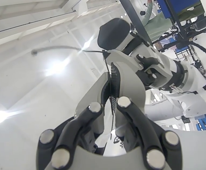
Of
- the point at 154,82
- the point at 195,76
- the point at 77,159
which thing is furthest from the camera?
the point at 195,76

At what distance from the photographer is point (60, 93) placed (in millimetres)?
4361

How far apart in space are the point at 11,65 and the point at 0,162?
249.9cm

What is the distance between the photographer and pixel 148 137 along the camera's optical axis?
0.228 ft

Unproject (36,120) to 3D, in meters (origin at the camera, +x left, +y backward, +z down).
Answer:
(1.892, -3.864, 1.009)

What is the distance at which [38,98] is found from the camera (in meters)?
3.917

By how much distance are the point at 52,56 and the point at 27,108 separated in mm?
1814

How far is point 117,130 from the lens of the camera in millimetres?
100

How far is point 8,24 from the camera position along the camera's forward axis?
11.084 feet

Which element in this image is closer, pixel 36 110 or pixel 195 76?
pixel 195 76

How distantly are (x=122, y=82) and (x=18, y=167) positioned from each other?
15.280 ft

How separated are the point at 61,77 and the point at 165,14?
12.152ft

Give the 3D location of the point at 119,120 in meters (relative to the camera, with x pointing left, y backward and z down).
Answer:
(-0.013, -0.094, 0.025)

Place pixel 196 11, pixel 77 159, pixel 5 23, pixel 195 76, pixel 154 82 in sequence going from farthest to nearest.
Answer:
pixel 5 23, pixel 196 11, pixel 195 76, pixel 154 82, pixel 77 159

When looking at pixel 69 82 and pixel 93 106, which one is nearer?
pixel 93 106

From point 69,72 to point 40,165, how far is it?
4.759 meters

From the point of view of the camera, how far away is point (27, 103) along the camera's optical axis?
373.8 cm

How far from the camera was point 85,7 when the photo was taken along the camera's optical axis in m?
5.040

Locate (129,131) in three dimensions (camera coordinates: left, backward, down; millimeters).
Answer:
(-18, -86, 29)

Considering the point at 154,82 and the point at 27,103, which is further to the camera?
the point at 27,103

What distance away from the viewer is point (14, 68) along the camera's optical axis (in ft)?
11.810

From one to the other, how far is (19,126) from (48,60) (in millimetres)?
2120

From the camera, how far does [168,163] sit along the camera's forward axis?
0.210 feet
